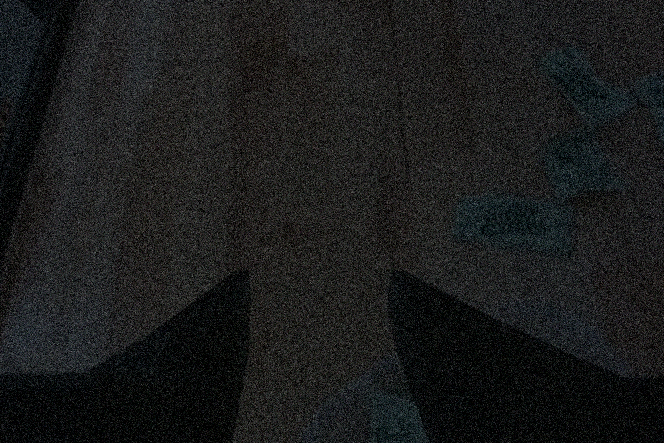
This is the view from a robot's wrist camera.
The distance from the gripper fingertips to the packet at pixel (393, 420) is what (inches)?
5.1 inches from the fingertips.
